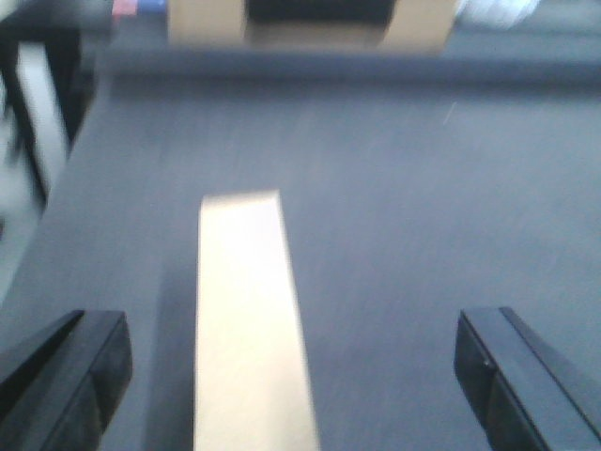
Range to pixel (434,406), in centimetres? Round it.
38

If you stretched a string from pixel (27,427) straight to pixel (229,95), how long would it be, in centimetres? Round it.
76

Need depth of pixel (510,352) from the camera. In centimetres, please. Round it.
9

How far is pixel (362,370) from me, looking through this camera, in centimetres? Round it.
40

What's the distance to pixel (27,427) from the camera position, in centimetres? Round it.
8

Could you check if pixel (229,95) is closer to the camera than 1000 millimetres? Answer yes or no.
yes

